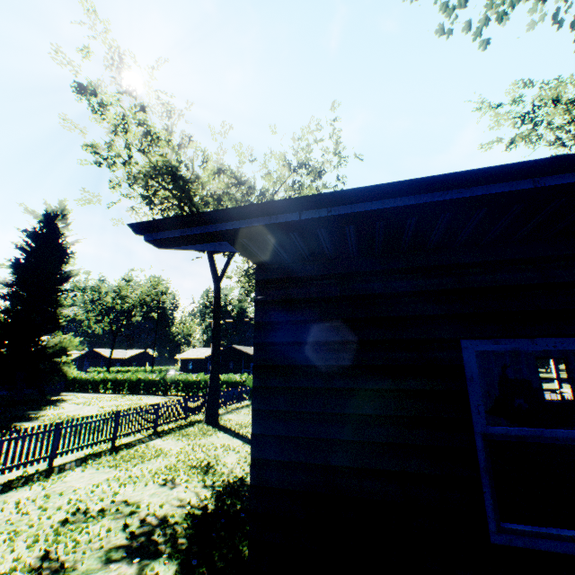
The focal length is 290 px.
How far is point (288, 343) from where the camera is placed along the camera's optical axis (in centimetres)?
314

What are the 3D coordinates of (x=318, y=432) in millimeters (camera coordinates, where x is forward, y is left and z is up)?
(2840, -306, -1433)

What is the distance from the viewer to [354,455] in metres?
2.71

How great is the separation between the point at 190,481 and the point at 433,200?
9.59m

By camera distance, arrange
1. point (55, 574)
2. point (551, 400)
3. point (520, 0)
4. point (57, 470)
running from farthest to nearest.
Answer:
point (551, 400), point (57, 470), point (520, 0), point (55, 574)

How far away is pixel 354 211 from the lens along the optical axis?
6.51 ft

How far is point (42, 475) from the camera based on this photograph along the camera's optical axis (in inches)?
348

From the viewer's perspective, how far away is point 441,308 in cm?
281

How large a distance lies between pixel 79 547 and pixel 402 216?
25.9ft

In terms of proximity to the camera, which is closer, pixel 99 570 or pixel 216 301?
pixel 99 570

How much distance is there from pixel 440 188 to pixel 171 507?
863cm

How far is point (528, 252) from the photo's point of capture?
2.72m

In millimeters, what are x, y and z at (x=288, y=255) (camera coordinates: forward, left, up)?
(3148, -15, 349)

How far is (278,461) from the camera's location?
2877 millimetres

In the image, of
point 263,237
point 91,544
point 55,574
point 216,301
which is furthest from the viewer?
point 216,301

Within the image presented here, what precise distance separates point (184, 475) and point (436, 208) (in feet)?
33.5

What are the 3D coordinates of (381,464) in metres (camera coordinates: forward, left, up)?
(2.63, -0.86, -1.62)

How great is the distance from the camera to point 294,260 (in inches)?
129

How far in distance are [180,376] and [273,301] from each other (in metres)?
32.2

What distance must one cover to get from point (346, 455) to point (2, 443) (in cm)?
1108

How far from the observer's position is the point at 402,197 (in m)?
1.91

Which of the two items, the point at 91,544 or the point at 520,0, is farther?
the point at 520,0

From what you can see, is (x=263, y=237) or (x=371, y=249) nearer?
(x=263, y=237)
